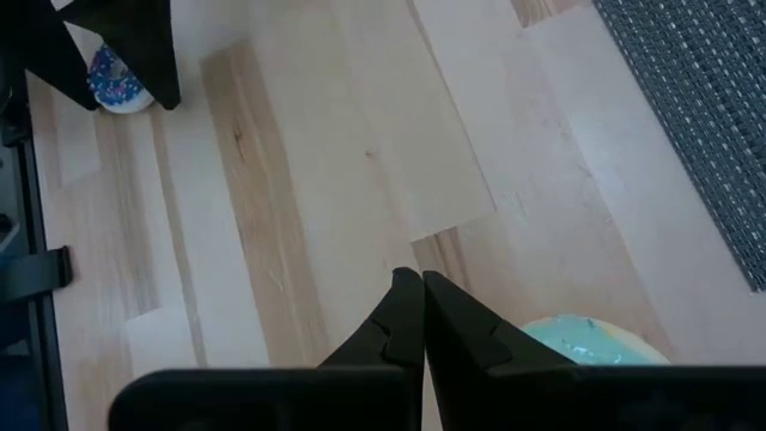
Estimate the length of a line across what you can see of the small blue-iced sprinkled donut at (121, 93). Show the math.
Physical span ≈ 4.2 cm
Edges: (92, 61), (137, 111)
Span in pixels = √((137 - 92)² + (111 - 61)²) = 67 px
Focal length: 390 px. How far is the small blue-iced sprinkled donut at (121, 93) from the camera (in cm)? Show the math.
Distance from the camera = focal length × physical span / span in pixels = 390 × 4.2 / 67 = 24.4 cm
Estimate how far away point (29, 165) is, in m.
0.27
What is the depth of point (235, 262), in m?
0.21
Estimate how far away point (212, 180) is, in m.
0.22
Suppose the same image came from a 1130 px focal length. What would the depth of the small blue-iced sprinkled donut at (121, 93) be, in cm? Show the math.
Distance from the camera = focal length × physical span / span in pixels = 1130 × 4.2 / 67 = 70.8 cm
